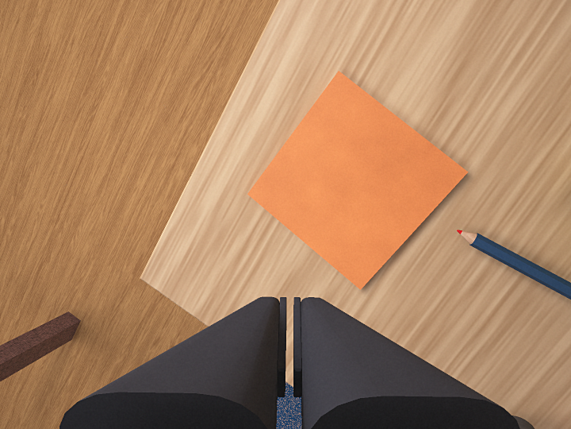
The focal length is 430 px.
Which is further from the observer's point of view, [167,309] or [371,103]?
[167,309]

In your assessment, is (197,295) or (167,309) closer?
(197,295)

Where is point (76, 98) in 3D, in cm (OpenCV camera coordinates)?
(-67.5, -37.5, 138.1)

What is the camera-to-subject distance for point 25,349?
1.292m

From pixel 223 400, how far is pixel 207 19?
1324mm

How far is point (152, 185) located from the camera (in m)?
1.357

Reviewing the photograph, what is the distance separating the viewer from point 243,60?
1219 millimetres

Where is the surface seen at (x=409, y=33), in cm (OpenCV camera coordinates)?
(7.9, -11.5, 27.3)

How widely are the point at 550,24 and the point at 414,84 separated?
8.2 cm

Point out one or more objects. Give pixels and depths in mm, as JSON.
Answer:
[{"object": "tile", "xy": [354, 180], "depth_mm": 293}, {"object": "pencil", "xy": [518, 263], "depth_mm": 269}]

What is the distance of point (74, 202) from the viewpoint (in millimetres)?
1445

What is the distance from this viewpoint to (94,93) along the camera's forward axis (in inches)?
53.57

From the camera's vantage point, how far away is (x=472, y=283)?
0.940 ft

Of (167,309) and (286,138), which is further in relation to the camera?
(167,309)

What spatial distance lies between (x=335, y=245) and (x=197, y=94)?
42.52 inches

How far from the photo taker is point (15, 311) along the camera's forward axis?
158.9 cm

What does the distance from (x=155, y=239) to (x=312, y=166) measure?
1176 millimetres

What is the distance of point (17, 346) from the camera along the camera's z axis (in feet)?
4.225
